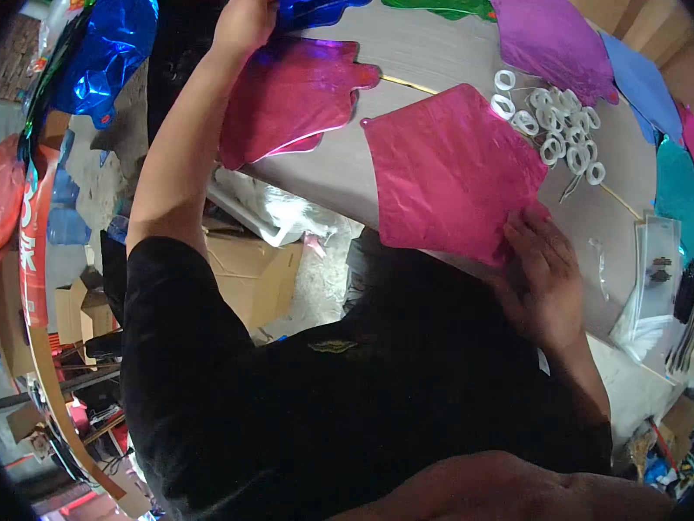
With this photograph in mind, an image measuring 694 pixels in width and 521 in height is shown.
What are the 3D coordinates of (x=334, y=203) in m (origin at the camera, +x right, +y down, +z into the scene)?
(-0.016, -0.072, 0.334)

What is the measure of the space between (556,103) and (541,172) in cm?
11.2

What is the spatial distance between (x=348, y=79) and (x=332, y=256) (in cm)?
86.2

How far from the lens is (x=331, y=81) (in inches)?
12.44

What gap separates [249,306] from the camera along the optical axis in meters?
0.725

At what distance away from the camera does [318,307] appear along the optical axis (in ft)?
3.789

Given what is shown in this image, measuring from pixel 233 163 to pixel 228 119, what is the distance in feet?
0.274

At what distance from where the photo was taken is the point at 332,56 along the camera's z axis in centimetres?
31.9

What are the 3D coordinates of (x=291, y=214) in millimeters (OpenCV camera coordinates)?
(-146, -119, 683)

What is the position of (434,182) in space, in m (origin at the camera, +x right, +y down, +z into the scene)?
(0.106, -0.094, 0.303)

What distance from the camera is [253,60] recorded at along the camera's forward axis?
0.348 meters

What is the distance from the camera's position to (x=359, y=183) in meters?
0.326

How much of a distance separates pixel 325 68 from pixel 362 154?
0.157m

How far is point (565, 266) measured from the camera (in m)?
0.220

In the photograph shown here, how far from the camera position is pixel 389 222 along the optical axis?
12.64 inches

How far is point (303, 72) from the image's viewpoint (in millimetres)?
329

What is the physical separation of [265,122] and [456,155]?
271 mm
